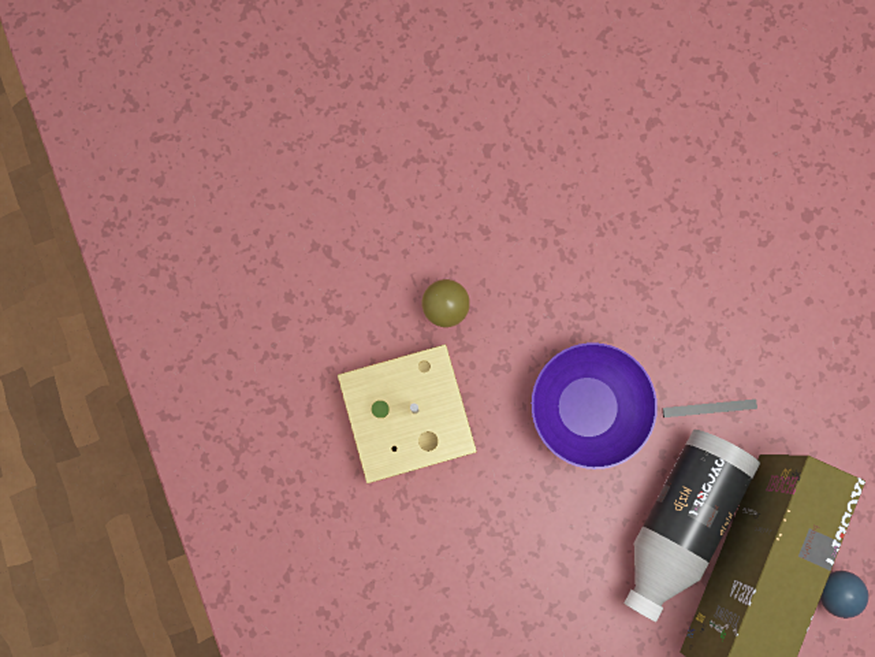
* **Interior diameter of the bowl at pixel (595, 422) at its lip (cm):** 10.5
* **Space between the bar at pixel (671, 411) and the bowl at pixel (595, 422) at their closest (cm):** 2.6
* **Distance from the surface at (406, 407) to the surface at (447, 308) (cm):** 9.3
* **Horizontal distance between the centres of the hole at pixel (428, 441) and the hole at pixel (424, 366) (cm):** 6.5
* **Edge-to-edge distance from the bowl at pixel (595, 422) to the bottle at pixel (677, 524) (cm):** 3.3
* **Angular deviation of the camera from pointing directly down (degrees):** 7
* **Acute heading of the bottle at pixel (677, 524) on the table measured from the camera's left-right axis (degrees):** 61
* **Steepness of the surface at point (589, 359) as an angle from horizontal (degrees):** 46
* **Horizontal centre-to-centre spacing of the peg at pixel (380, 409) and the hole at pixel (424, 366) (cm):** 5.3
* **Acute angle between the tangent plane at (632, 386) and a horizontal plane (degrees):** 46
